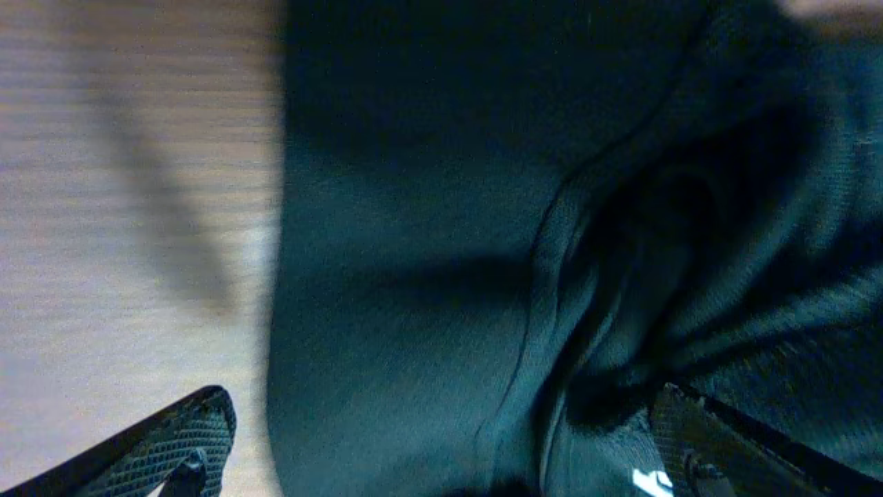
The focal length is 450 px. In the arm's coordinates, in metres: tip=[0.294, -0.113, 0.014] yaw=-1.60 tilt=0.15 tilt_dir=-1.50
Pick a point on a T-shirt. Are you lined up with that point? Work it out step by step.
T-shirt: pixel (584, 174)
Spot straight below the gripper: (428, 344)
Offset right in the image ≈ 0.036 m
Offset up in the image ≈ 0.044 m
Image right, in the arm's axes = (cos(yaw), sin(yaw)) = (cos(-1.60), sin(-1.60)) = (-0.029, -1.000)
Image up, in the arm's axes = (-sin(yaw), cos(yaw)) = (1.000, -0.029)
Move = offset right × image right + offset up × image up = 0.036 × (-0.029, -1.000) + 0.044 × (1.000, -0.029) = (0.043, -0.037) m
New position = tip + move = (0.294, -0.113) + (0.043, -0.037) = (0.337, -0.150) m
Length of the move = √(0.043² + (-0.037)²) = 0.057 m
Lined up (within 0.02 m)? 0.057 ≥ 0.02, so no
